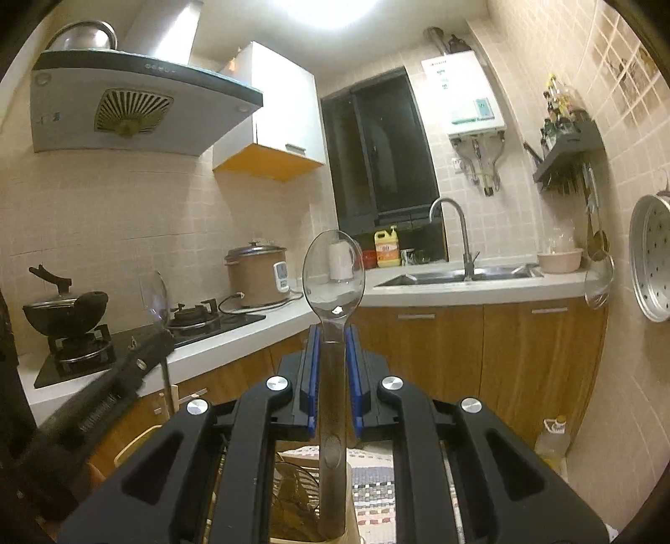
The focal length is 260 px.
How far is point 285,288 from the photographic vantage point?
104.3 cm

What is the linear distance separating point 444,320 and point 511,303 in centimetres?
25.1

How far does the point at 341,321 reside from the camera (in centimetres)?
12.8

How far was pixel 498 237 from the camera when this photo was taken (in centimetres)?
116.8

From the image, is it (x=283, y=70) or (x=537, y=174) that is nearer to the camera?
(x=537, y=174)

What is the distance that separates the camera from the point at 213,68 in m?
1.08

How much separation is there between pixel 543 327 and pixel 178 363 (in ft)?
3.44

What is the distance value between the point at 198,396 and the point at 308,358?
1.773ft

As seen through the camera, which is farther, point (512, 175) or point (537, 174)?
point (512, 175)

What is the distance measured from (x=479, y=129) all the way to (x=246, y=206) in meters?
1.31

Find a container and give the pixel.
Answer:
(293,494)

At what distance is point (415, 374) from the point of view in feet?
3.06

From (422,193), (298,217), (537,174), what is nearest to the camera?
(537,174)

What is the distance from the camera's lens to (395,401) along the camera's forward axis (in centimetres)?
7.2

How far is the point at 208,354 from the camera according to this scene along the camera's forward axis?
1.665 ft

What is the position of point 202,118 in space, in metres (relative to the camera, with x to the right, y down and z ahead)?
(-0.509, -0.596, 0.762)

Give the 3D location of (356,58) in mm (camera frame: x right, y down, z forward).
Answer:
(154, -1514, 1347)

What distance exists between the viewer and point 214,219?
3.804 feet
